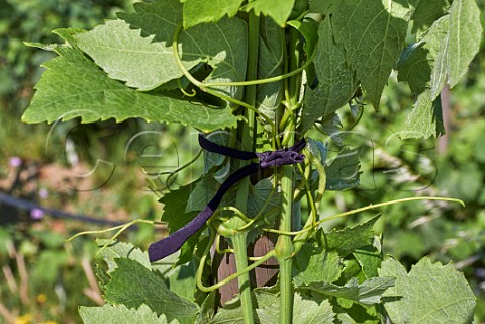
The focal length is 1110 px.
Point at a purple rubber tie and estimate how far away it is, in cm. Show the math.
Pixel: (225, 186)
Edges: (149, 255), (304, 140)
Size in pixels = sqrt((304 - 149)^2 + (255 - 140)^2) = 193 px
Real size: about 12.2 cm
Depth = focal length * real size / size in pixels = 1110 * 12.2 / 193 = 70.2 cm
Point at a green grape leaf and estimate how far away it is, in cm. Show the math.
Pixel: (109, 97)
Edges: (36, 85), (234, 122)
Size in pixels = sqrt((234 - 36)^2 + (122 - 85)^2) = 201 px
Real size: about 11.6 cm
Depth = focal length * real size / size in pixels = 1110 * 11.6 / 201 = 64.1 cm
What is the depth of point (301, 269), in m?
0.736
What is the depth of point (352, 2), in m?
0.664
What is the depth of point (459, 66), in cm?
63.1
